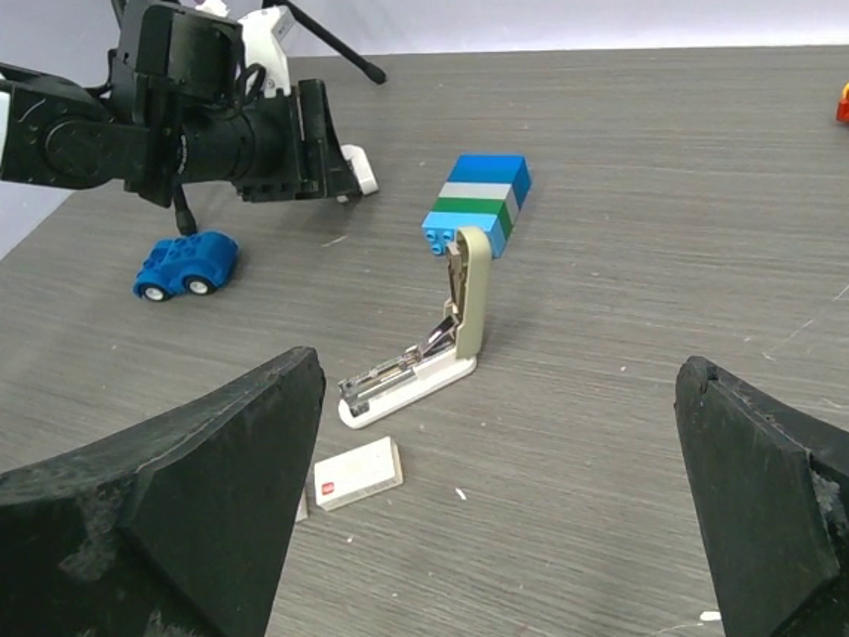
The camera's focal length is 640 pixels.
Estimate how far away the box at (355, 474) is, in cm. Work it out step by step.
Actual size ≈ 5.8 cm
Edges: (314, 490), (398, 459)
Size in the image = √((398 - 314)² + (490 - 459)²) = 90 px
Distance from the camera = focal length × actual size / size in the image = 640 × 5.8 / 90 = 41.2 cm
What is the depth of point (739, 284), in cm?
46.6
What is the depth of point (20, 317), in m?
0.647
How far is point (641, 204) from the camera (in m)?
0.542
